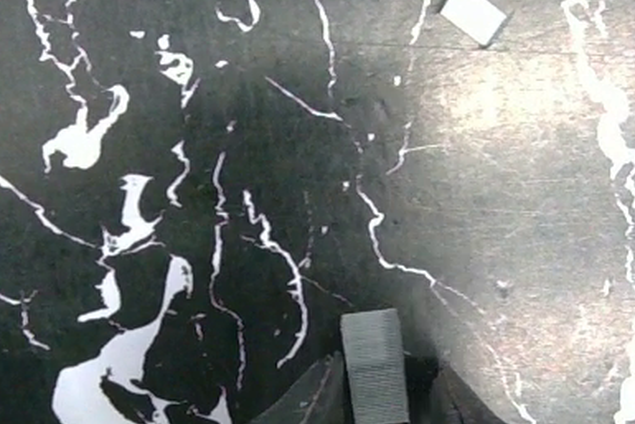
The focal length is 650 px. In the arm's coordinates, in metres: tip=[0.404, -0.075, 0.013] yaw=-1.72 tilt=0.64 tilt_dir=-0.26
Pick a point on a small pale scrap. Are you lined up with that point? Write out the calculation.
Small pale scrap: at (467, 10)
Where the gripper would land if lowered vertically: (384, 378)
Error right in the picture ~ 0.017 m
Error up in the picture ~ 0.079 m
Picture right, in the arm's axes = (cos(yaw), sin(yaw)) = (cos(-1.72), sin(-1.72)) = (-0.149, -0.989)
Picture up, in the arm's axes = (-sin(yaw), cos(yaw)) = (0.989, -0.149)
Move = error right * picture right + error up * picture up = 0.017 * (-0.149, -0.989) + 0.079 * (0.989, -0.149) = (0.076, -0.029) m
Goal = tip + move = (0.404, -0.075) + (0.076, -0.029) = (0.480, -0.104) m
Distance to move = sqrt(0.076**2 + (-0.029)**2) = 0.081 m
Lined up (within 0.02 m)? 0.081 >= 0.02, so no
